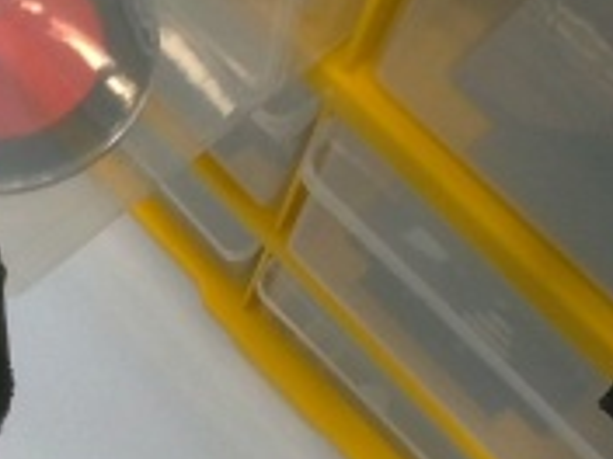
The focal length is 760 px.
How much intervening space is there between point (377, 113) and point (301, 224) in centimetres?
7.5

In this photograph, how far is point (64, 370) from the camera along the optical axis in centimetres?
33.8

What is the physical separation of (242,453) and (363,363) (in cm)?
11.6

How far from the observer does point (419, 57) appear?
0.487ft

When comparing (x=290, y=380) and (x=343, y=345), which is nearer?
(x=343, y=345)

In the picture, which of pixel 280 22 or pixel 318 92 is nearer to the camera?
pixel 280 22

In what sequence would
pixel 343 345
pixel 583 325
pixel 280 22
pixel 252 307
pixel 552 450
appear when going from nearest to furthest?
pixel 280 22, pixel 583 325, pixel 552 450, pixel 343 345, pixel 252 307

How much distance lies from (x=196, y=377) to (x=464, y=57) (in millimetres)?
244

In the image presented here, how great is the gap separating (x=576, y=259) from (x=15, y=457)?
0.264 m

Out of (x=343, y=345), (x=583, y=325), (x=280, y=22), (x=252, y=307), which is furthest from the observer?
(x=252, y=307)

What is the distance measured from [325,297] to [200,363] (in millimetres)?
125

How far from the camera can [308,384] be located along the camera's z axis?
33.4 centimetres

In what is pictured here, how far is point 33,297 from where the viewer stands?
34.7 cm

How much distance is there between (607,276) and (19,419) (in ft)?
0.877

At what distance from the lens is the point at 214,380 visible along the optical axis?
349 mm

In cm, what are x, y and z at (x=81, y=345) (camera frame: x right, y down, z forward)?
(-10.5, 5.4, 34.3)

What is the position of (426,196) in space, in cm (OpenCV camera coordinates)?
(2.5, -0.7, 16.7)

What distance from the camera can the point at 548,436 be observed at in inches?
8.02

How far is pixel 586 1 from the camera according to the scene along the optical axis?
11.6cm

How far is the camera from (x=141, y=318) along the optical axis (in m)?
0.353

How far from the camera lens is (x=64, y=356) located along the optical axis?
1.116 feet

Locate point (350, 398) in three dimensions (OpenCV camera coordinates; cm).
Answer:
(1.8, 7.3, 33.0)

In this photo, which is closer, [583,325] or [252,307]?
[583,325]
